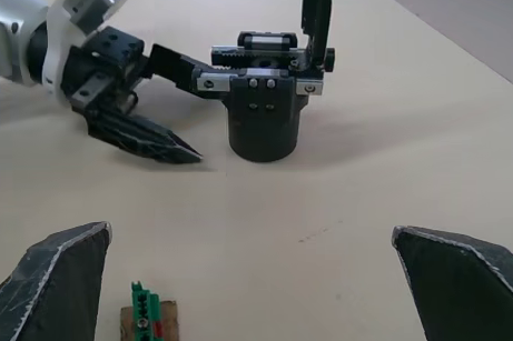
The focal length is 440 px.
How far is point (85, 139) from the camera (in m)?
0.30
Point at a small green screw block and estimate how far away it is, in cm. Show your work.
Pixel: (145, 301)
Opposite edges: (134, 338), (162, 336)
Span in pixels = √((162 - 134)² + (338 - 336)²) = 28 px
Physical span ≈ 1.2 cm
Depth = focal length × physical span / span in pixels = 440 × 1.2 / 28 = 18.9 cm
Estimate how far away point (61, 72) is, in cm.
27.2
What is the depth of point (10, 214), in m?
0.26
